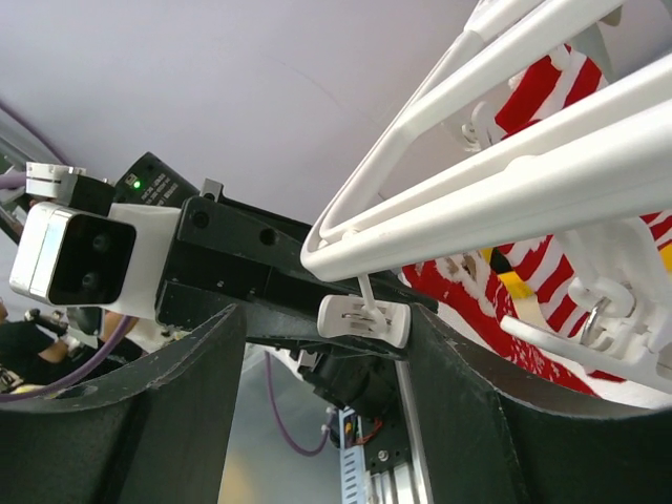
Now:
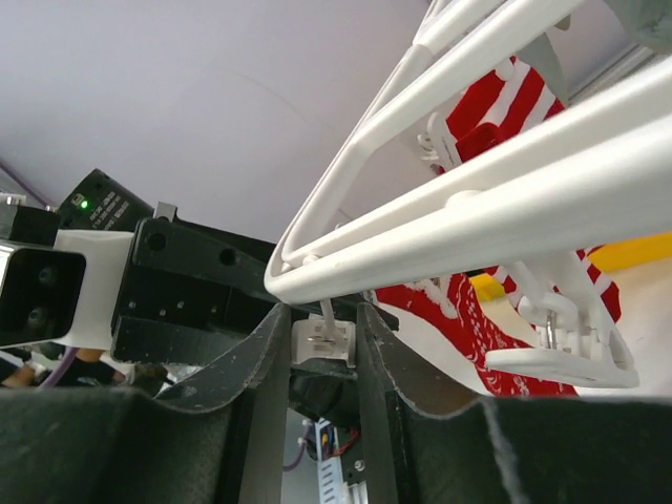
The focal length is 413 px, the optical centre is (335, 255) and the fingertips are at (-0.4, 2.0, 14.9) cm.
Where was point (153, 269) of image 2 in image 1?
[196, 245]
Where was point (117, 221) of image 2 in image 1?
[166, 201]
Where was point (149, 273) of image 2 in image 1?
[192, 249]
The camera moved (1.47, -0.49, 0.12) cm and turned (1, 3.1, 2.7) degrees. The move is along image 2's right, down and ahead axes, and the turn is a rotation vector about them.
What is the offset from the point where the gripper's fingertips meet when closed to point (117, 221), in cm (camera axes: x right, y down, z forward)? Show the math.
Same point in image 1: (166, 201)
Lens distortion: small, but the point shifts too little to triangulate reliably
Depth ≈ 24.8 cm
Right of the camera ≈ -13.3 cm
Down from the camera ≈ -2.1 cm
From the fingertips = (right, down, depth) - fingertips = (-13.3, -2.1, 24.8) - (-0.4, 2.0, 14.9) = (-12.9, -4.1, 9.9) cm
Between the fingers? no
